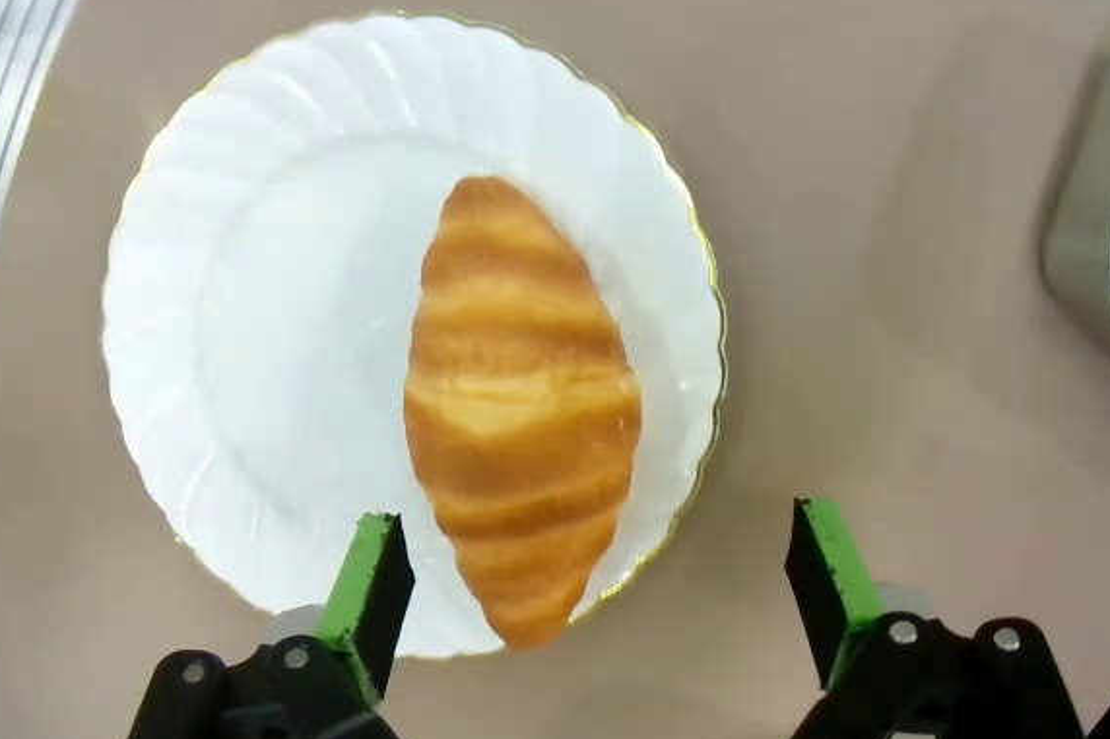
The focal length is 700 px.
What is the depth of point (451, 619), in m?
0.23
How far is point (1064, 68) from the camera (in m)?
0.20
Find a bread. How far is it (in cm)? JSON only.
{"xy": [524, 412], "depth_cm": 18.4}
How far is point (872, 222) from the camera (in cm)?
21.8
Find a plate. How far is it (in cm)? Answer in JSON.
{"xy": [274, 233], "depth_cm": 22.6}
